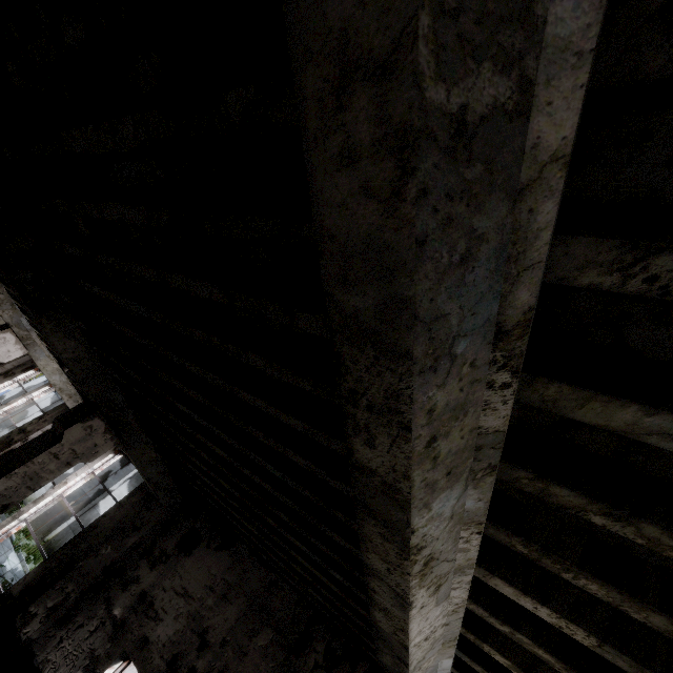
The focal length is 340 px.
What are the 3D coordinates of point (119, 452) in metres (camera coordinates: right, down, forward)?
(-6.22, 3.33, 9.64)

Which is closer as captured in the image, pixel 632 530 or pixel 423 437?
pixel 423 437

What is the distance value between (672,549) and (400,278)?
1.57 metres

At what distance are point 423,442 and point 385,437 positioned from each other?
0.12 metres

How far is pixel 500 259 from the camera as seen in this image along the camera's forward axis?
33.7 inches

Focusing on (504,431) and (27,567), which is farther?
(27,567)

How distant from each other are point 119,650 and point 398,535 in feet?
24.5

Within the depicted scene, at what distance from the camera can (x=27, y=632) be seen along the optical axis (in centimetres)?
591

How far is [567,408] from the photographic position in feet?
4.13

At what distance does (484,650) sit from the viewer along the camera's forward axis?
267 centimetres

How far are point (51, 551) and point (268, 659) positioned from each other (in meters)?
19.3

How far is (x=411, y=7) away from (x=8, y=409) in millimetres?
16617

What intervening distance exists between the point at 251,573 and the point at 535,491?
6804 millimetres

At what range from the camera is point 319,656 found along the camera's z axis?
5398 millimetres

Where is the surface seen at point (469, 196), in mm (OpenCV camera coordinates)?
(280, -295, 708)

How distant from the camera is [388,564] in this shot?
1563 millimetres

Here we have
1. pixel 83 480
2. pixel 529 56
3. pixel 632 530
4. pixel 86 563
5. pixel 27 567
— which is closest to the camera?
pixel 529 56

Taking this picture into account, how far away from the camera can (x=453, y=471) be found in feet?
4.13

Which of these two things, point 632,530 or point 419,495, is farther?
point 632,530

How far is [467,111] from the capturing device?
616mm

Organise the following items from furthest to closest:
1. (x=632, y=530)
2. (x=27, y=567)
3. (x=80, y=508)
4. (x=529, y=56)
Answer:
(x=80, y=508) > (x=27, y=567) > (x=632, y=530) > (x=529, y=56)

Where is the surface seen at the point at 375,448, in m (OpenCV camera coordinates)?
(0.13, 0.38, 1.15)

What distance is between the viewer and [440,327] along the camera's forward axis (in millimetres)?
845
